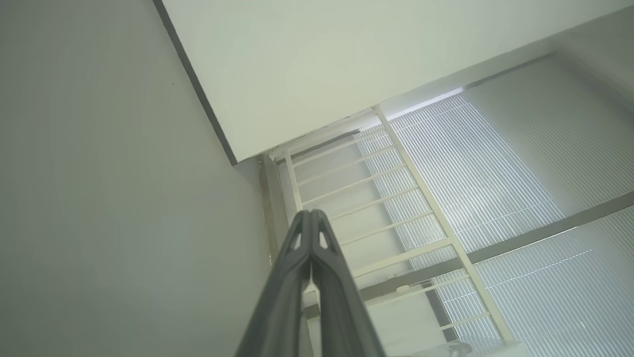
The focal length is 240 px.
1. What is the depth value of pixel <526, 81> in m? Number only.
1.75
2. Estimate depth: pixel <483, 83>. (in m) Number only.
1.84
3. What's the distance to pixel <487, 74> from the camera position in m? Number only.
1.84
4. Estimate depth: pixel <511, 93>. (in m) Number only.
1.73
